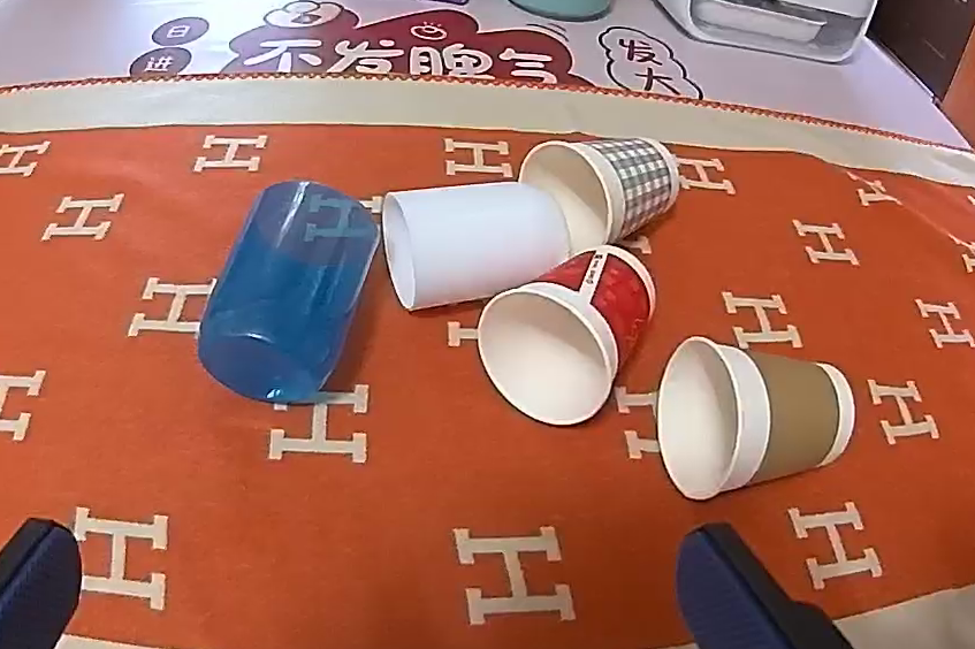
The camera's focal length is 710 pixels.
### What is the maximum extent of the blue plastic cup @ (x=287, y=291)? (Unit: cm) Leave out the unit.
11.6

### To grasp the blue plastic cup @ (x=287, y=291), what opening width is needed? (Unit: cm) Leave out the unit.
6.8

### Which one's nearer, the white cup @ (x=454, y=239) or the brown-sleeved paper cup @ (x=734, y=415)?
brown-sleeved paper cup

